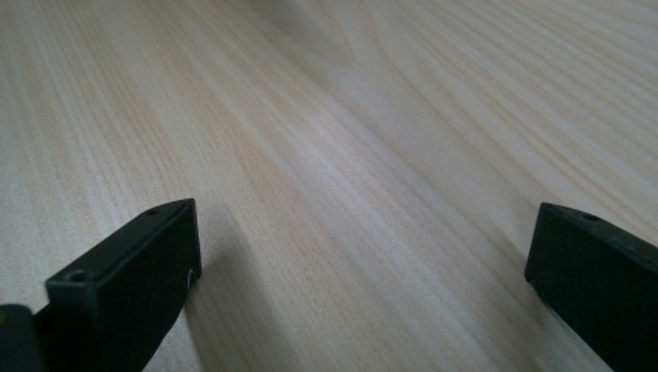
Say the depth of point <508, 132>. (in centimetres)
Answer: 12.0cm
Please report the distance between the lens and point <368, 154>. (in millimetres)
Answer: 116mm
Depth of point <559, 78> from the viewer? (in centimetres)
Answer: 13.1cm
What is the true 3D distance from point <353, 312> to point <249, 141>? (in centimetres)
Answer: 6.6cm
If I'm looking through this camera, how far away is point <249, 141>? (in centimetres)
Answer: 11.8cm
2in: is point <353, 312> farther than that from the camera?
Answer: yep
